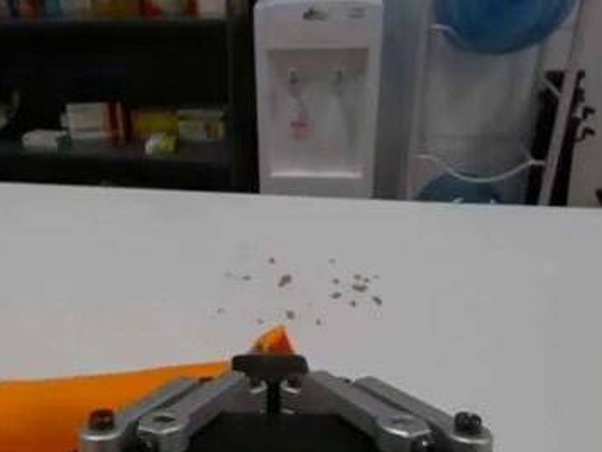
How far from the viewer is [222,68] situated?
5.558 feet

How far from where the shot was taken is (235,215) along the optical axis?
515 mm

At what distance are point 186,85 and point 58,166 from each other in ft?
1.764

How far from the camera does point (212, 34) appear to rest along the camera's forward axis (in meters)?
1.651

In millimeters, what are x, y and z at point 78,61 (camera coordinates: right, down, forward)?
(-717, -528, 1736)

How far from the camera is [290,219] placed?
1.668 ft

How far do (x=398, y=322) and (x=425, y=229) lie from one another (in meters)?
0.135

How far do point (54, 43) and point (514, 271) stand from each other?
1.711 m

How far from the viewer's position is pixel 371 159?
4.701 feet

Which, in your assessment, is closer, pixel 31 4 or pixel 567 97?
pixel 567 97

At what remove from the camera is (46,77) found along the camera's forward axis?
177.1 centimetres

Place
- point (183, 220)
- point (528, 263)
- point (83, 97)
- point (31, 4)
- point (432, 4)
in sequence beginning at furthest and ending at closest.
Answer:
1. point (83, 97)
2. point (31, 4)
3. point (432, 4)
4. point (183, 220)
5. point (528, 263)

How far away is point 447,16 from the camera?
1.302 m

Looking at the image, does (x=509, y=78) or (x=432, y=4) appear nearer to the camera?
(x=432, y=4)

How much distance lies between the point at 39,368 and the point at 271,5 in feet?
3.648

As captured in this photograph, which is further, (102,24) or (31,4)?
(31,4)

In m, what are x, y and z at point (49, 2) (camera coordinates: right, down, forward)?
(-0.750, -0.667, 1.599)

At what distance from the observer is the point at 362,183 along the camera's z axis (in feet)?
4.806

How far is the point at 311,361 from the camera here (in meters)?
0.342

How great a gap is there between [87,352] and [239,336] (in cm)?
9.8

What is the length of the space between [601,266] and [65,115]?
64.81 inches

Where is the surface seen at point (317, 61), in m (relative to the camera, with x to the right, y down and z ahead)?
(0.034, -0.384, 1.328)

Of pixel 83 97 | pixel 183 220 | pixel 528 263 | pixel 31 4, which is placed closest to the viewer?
pixel 528 263
